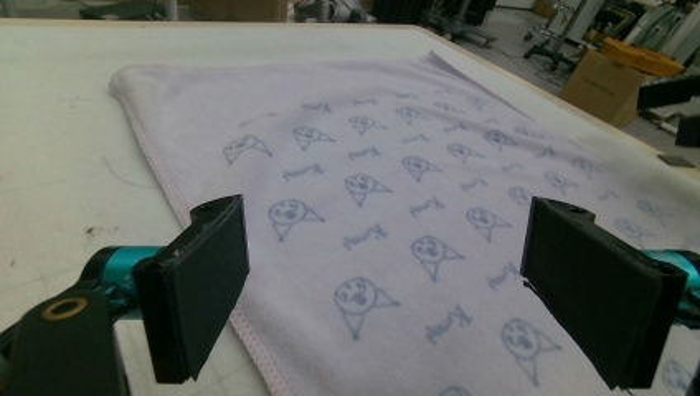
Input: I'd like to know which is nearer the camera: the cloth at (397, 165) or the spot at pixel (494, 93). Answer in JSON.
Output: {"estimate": "cloth at (397, 165)"}
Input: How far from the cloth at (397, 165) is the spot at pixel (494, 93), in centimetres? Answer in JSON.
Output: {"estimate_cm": 23.1}
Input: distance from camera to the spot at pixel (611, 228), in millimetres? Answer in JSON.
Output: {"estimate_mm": 259}
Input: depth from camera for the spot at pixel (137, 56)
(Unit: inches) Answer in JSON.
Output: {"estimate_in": 11.4}
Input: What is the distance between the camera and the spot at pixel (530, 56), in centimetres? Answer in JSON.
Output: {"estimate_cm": 336.3}
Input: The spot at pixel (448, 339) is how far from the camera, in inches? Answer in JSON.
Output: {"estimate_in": 6.3}
